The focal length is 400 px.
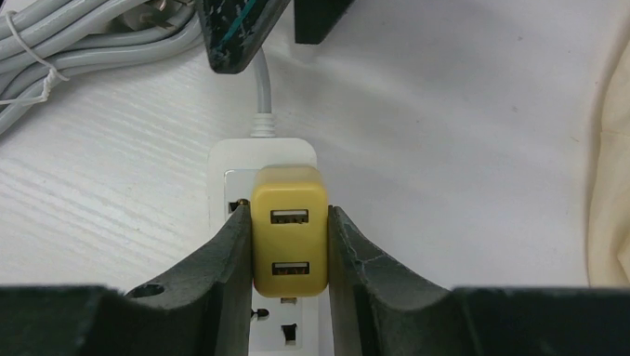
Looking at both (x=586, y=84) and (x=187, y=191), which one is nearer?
(x=187, y=191)

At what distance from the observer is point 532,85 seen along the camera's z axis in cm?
24.7

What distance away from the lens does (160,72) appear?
0.680 feet

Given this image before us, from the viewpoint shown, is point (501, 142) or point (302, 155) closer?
point (302, 155)

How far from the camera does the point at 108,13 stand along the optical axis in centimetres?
16.8

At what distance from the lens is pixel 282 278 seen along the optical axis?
0.135 metres

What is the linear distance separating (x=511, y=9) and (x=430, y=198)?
12.4 cm

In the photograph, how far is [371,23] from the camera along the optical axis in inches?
8.97

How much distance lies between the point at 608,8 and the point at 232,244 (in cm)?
28.3

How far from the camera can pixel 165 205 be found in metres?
0.209

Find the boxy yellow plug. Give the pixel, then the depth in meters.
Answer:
[290, 245], 0.132 meters

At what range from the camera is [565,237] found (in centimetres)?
25.2

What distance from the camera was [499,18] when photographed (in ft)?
0.794

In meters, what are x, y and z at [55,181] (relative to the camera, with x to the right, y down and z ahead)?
(-0.134, 0.002, 0.199)

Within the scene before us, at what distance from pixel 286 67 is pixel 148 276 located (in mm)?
134

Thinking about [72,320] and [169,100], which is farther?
[169,100]

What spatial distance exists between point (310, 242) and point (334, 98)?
11.4 cm

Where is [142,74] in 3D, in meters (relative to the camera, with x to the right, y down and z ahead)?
(-0.091, -0.054, 0.206)
